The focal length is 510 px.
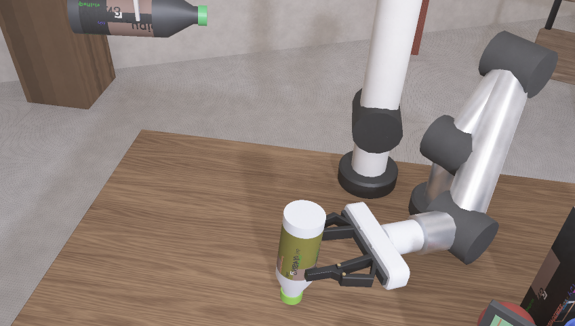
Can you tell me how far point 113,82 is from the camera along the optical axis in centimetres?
264.6

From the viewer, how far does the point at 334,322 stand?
0.693m

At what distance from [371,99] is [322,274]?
0.971 feet

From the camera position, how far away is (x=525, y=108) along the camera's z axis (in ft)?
8.361

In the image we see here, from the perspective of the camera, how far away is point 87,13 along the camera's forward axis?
71.5cm

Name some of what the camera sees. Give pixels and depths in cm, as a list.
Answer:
- bottle (298, 247): 59.6 cm

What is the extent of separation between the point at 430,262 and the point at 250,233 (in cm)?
28.3

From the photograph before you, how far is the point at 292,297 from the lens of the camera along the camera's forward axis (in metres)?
0.668

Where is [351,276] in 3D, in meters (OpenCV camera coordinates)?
(0.078, 0.137, 0.616)

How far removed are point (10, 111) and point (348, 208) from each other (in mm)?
2240

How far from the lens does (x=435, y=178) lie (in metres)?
0.789

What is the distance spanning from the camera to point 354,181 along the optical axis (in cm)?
86.6

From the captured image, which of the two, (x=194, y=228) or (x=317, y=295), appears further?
(x=194, y=228)

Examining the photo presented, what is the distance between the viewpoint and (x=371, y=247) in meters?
0.654

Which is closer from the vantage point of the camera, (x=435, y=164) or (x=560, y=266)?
(x=560, y=266)

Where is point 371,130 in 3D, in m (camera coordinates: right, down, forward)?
(0.131, -0.050, 0.796)

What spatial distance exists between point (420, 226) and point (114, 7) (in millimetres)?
520

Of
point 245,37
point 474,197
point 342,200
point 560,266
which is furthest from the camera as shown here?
point 245,37
